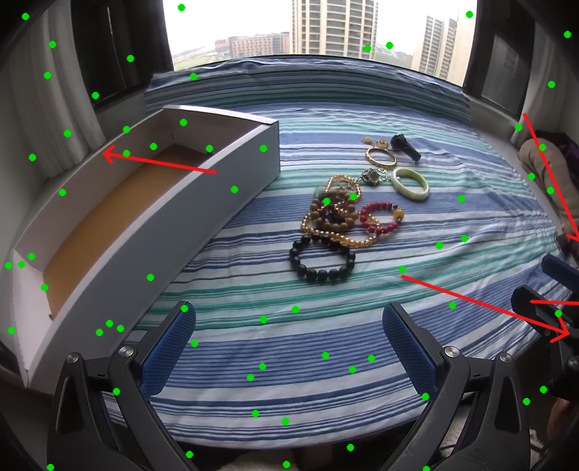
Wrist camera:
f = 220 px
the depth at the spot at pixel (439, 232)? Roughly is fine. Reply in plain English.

29 cm.

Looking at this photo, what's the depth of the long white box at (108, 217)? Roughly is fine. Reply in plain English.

About 32 cm from the camera.

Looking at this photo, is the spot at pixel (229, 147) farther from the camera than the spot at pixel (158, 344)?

yes

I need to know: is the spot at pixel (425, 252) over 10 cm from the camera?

yes

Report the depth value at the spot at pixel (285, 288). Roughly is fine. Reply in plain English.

Estimated at 25 cm.

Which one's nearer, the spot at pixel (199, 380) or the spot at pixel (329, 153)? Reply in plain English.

Going with the spot at pixel (199, 380).

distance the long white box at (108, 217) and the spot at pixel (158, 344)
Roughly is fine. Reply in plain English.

roughly 39 cm

